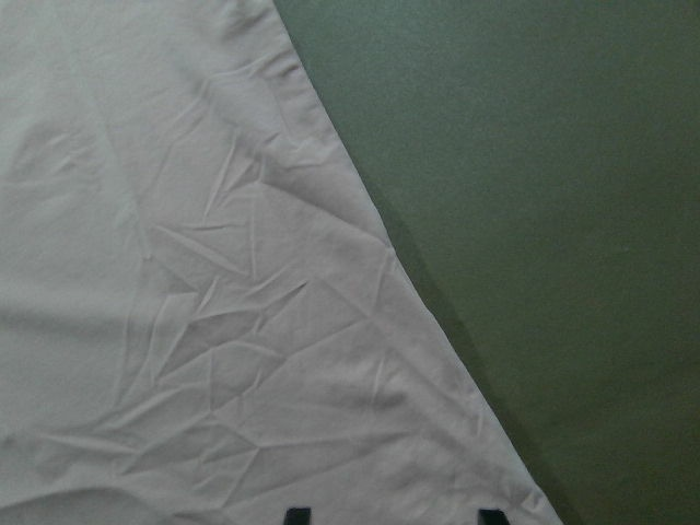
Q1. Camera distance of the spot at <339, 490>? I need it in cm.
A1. The depth is 21.6 cm.

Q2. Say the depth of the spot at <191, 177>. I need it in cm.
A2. Around 25.4 cm.

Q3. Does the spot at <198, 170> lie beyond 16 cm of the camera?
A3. yes

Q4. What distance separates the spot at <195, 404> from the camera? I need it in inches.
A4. Depth: 9.2 in.

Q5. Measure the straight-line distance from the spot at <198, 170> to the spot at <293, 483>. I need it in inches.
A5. About 6.1 in apart.

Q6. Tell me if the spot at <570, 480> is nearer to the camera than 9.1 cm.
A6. no

